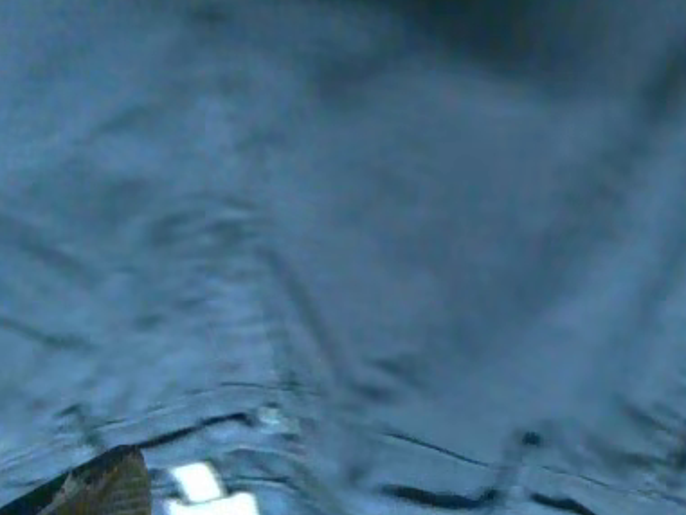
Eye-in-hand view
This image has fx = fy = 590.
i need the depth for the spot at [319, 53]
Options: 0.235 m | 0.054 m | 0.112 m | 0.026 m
0.235 m

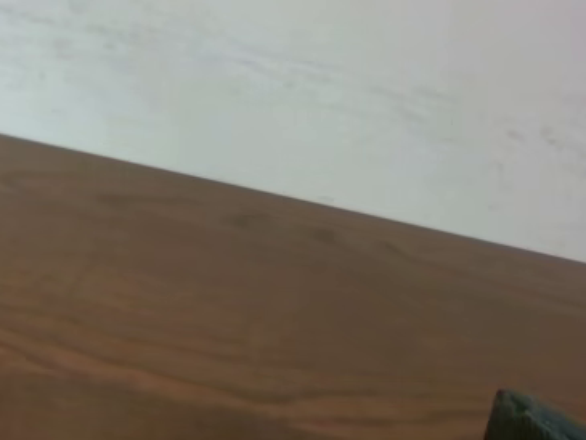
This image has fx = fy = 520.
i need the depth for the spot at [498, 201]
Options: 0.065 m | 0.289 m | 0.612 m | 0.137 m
0.612 m

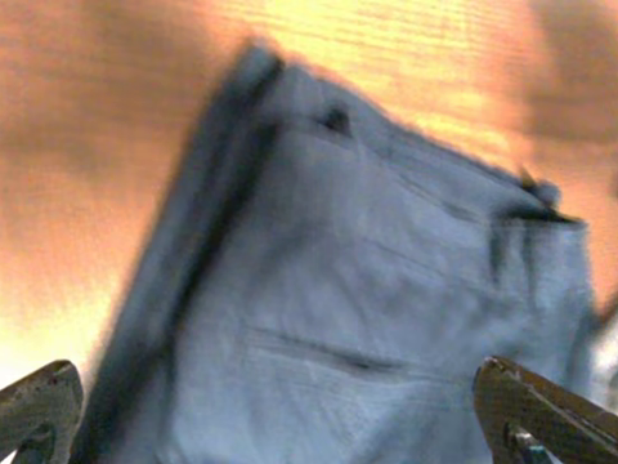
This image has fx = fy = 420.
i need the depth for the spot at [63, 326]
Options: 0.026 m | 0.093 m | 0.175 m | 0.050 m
0.175 m

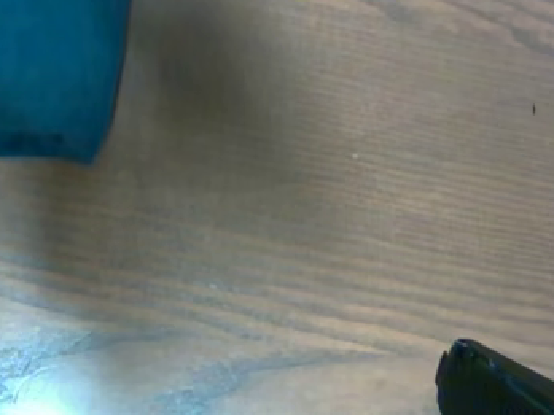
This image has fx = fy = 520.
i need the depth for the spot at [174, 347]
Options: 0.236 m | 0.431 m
0.236 m

